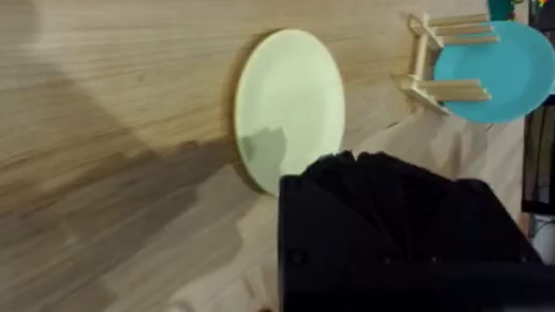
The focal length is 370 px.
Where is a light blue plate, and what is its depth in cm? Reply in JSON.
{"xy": [513, 63], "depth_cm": 39.2}
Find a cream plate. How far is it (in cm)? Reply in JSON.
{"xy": [290, 105], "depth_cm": 25.8}
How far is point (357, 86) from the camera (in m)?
0.33
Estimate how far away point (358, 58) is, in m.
0.32
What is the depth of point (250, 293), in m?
0.24
